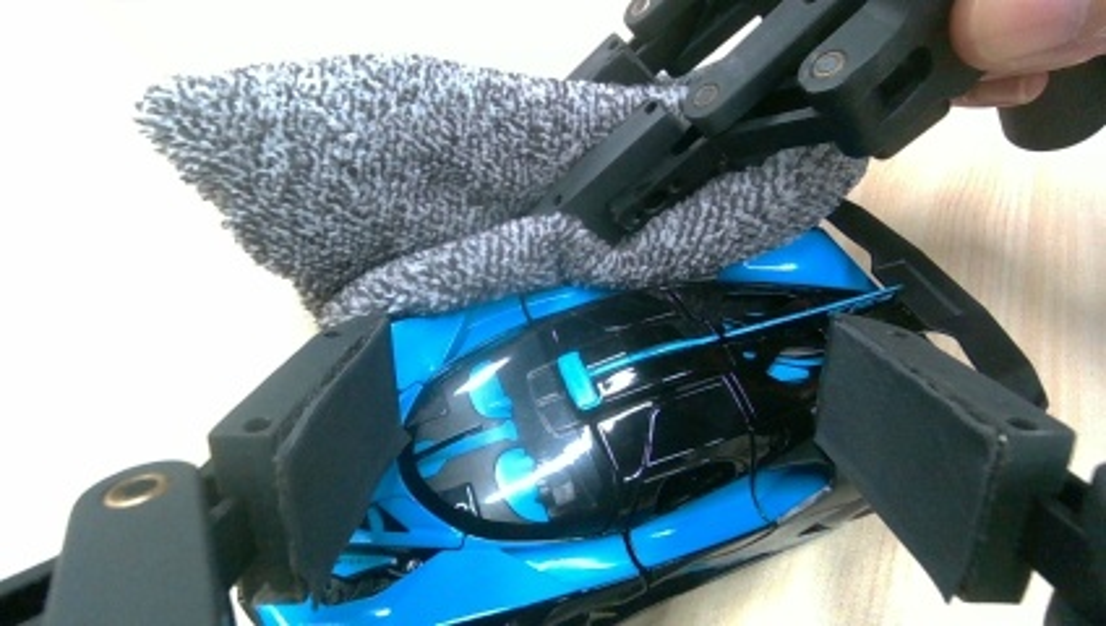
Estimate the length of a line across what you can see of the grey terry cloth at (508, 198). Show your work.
Actual span ≈ 4.6 cm
Endpoints: (493, 70), (520, 290)
Apparent span = √((520 - 493)² + (290 - 70)²) = 222 px
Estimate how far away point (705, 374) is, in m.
0.098
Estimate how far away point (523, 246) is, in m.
0.115
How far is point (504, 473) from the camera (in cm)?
9.4
